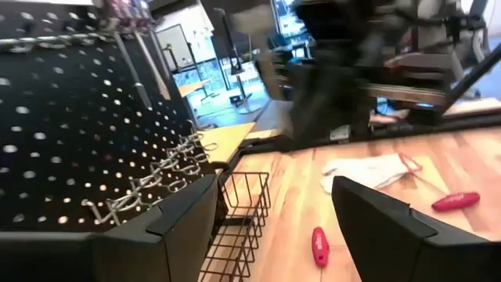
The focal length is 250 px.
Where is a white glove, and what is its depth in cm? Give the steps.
Location: (365, 171)
Edge pixels: (323, 178), (421, 167)
Span in pixels = sqrt((421 - 323)^2 + (178 - 167)^2) = 99 px
Physical span: about 20.4 cm
Distance from the camera = focal length * physical span / span in pixels = 250 * 20.4 / 99 = 51.5 cm
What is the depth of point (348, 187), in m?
0.090
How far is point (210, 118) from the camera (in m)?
4.161
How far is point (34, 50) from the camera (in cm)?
23.5
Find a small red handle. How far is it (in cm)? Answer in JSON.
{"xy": [318, 244], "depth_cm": 41.1}
